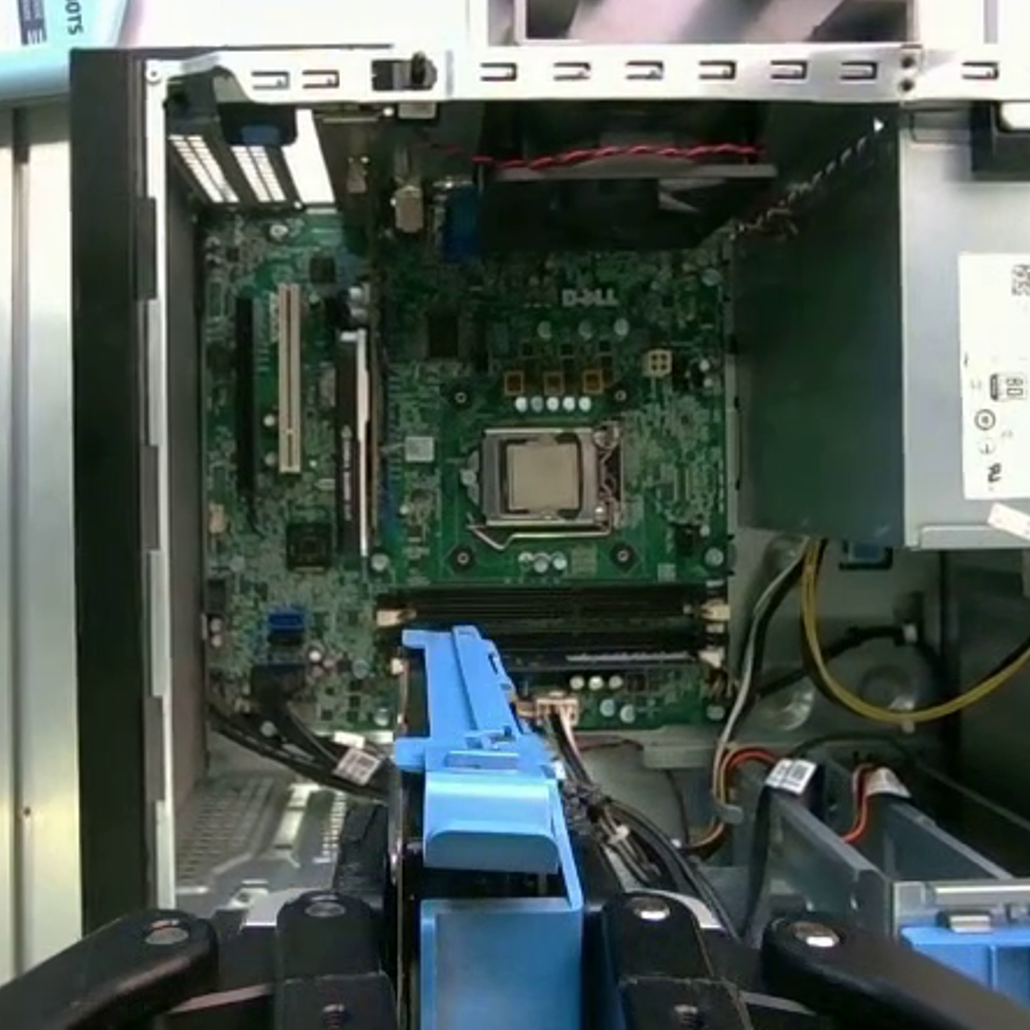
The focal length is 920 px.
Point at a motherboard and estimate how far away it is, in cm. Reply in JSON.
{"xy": [447, 438], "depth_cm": 42.8}
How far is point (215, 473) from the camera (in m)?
0.426
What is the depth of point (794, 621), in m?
0.437
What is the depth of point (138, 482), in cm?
27.4
